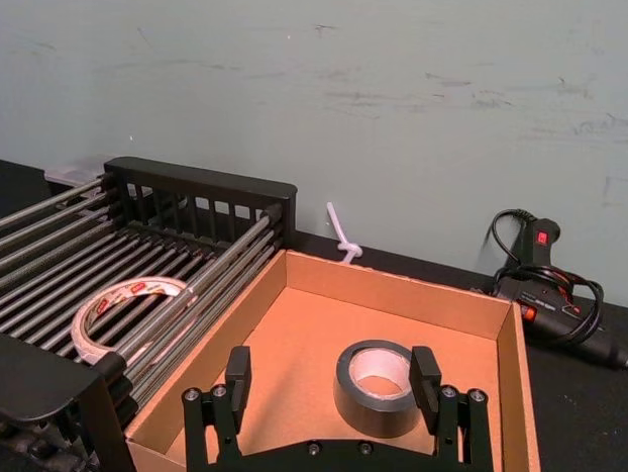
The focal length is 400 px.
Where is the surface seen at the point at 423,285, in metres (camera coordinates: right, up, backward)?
(0.089, -0.041, -0.324)

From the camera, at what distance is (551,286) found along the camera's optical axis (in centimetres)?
31.5

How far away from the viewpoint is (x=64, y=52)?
20.87 inches

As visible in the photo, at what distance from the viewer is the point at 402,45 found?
14.00 inches

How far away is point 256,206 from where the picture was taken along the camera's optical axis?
365 mm

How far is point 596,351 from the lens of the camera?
291 millimetres

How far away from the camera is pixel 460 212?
0.40m

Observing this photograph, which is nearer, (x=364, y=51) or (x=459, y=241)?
(x=364, y=51)

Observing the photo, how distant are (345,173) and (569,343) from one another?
0.845 feet

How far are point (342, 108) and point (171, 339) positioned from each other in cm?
27.8

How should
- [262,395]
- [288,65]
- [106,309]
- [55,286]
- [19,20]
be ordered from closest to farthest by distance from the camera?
[262,395], [106,309], [55,286], [288,65], [19,20]

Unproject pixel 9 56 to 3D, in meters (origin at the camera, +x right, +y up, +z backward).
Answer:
(-0.441, 0.260, -0.577)

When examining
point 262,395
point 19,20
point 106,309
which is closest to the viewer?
point 262,395

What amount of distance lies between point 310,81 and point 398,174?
13.0cm

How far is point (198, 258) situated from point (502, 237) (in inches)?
11.96

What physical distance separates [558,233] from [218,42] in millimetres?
390

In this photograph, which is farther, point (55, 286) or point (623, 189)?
point (55, 286)

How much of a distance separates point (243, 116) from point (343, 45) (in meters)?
0.14

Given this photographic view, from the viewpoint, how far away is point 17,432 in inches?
9.42

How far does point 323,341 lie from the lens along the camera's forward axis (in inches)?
12.45

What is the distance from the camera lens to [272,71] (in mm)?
418

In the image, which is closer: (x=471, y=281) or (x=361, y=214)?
(x=471, y=281)

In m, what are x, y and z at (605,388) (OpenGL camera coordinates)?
(0.209, -0.109, -0.279)
